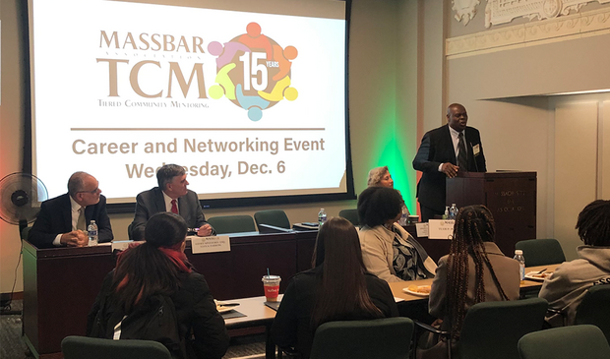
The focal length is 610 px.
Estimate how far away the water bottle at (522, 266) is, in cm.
387.3
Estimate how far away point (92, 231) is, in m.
4.242
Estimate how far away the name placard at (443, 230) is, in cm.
468.4
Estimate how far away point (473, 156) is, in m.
5.598
